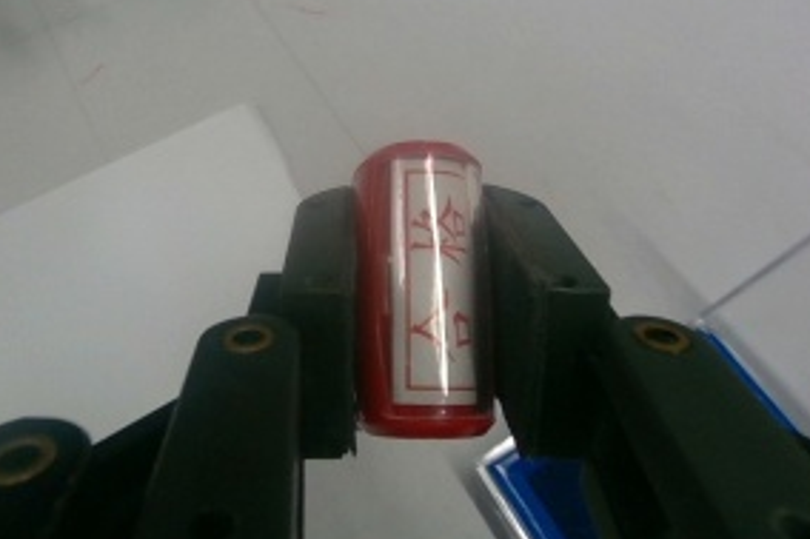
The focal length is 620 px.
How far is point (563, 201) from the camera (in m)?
0.23
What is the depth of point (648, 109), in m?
0.25
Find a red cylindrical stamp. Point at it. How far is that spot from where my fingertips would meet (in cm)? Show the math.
Where the fingertips would meet: at (410, 240), depth ≈ 11.2 cm
Red cylindrical stamp: at (423, 312), depth ≈ 8.5 cm
Forward = object depth − fingertip depth = 8.5 − 11.2 = -2.7 cm
Right of the fingertips ≈ 0.0 cm
Down from the fingertips ≈ 0.8 cm
Distance = √(forward² + right² + down²) = √((-2.7)² + 0.0² + 0.8²) = 2.8 cm
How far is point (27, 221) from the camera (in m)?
0.24
